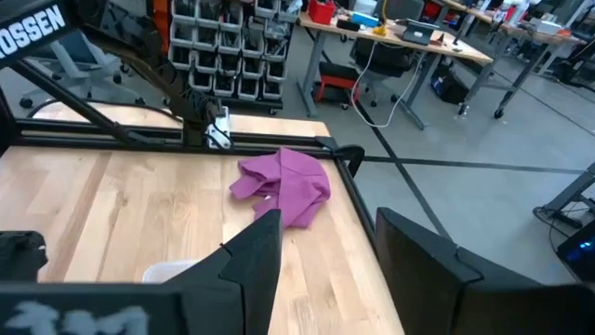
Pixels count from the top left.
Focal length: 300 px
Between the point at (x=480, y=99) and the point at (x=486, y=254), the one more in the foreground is the point at (x=486, y=254).
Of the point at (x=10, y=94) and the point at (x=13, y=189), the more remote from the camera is the point at (x=10, y=94).
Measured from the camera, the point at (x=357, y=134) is 266 centimeters away.
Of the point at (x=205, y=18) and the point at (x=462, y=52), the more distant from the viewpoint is the point at (x=462, y=52).
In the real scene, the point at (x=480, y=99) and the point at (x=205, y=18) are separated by 378 centimeters, point to point.
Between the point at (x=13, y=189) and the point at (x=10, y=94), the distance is 204 centimeters.
